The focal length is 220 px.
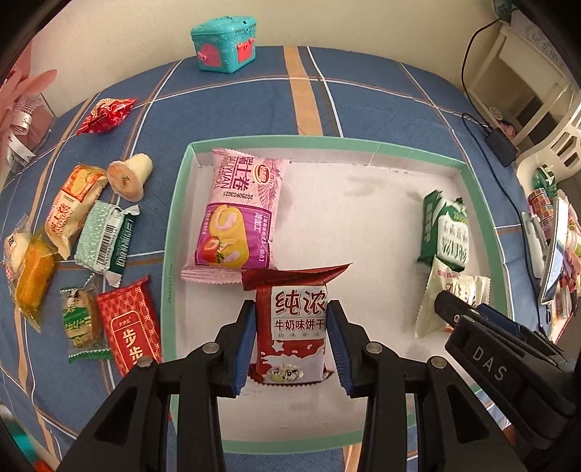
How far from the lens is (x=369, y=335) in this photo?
14.8cm

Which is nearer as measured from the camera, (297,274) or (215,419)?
(215,419)

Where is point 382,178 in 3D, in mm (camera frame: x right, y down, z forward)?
(89, -68, 192)

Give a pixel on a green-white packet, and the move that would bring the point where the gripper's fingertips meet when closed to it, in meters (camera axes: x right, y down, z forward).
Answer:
(105, 240), offset (-0.148, -0.042, 0.004)

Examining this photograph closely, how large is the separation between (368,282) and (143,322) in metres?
0.17

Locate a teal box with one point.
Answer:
[223, 44]

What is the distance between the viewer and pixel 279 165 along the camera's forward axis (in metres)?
0.16

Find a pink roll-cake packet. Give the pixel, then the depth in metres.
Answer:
[239, 211], 0.133 metres

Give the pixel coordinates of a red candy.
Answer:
(107, 114)

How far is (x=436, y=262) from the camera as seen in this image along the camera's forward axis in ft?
0.48

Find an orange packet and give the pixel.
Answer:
(72, 207)

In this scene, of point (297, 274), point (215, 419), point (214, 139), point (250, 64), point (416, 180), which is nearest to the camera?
point (215, 419)

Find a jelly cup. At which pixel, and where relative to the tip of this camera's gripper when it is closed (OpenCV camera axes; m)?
[129, 176], offset (-0.140, -0.098, 0.020)

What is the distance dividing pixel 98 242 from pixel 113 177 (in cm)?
6.4

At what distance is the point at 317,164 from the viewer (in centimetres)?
18.9

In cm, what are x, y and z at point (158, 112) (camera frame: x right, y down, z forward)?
(-16.6, -17.4, 20.6)

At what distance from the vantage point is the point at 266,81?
0.23 m

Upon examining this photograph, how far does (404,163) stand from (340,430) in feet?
0.81

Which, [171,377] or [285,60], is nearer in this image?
[171,377]

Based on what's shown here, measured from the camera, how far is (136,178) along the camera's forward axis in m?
0.15

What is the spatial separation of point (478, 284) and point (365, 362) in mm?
167

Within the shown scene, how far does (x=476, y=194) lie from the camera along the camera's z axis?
17.4cm

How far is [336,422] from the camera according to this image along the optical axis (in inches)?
5.01
